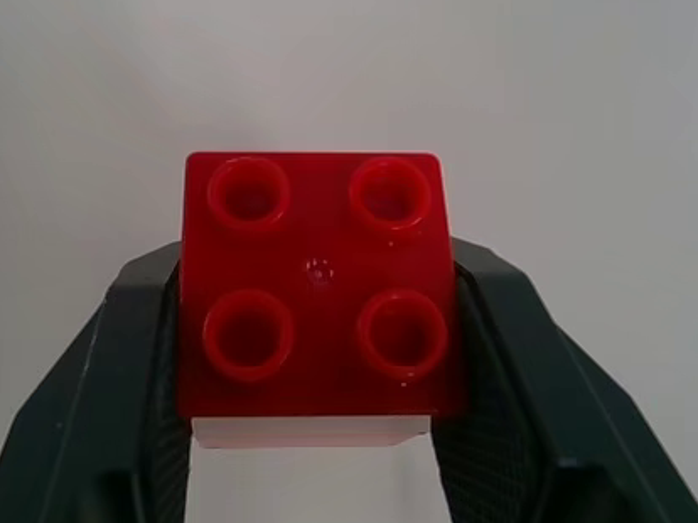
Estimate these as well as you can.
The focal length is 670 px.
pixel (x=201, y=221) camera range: 3.0 in
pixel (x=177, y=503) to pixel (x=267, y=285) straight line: 1.0 in
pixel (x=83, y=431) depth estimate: 2.3 in
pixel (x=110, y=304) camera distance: 2.7 in
